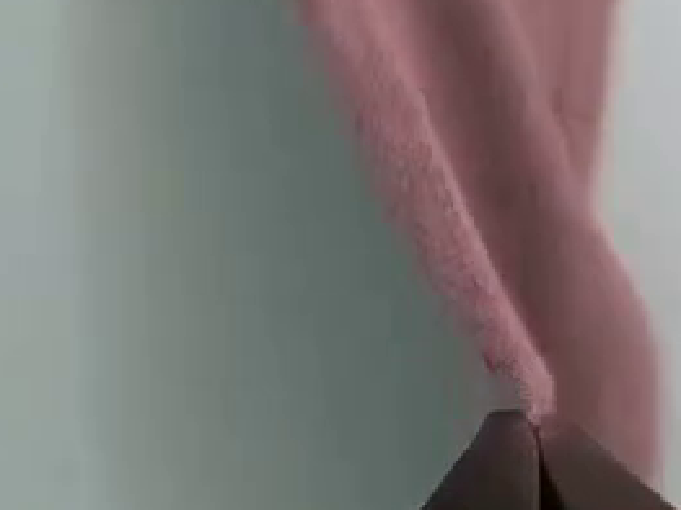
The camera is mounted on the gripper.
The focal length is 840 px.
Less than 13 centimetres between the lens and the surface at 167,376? no
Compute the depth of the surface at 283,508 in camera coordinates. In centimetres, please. 26.1 centimetres, roughly.
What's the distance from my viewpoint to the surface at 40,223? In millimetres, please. About 277 millimetres from the camera.
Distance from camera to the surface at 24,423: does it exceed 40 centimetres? no
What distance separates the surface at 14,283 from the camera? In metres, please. The depth is 0.268 metres.
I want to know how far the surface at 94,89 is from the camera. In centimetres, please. Estimated at 29.9 centimetres.
